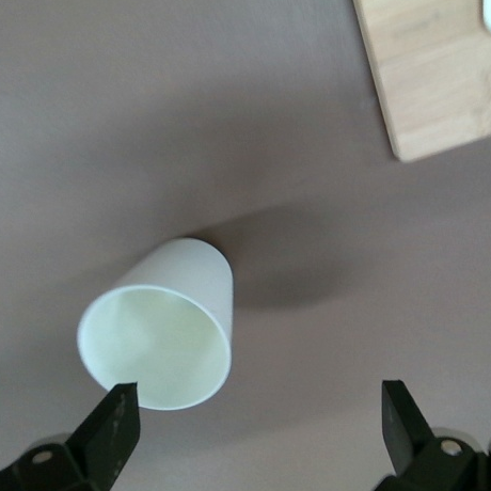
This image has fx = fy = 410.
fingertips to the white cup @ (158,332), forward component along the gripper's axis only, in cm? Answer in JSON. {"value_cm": 9.1}
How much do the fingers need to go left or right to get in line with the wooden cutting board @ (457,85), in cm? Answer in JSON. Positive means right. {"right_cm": 10.1}
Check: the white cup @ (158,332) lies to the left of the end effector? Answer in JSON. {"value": true}
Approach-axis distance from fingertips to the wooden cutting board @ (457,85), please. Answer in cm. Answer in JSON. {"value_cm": 6.8}
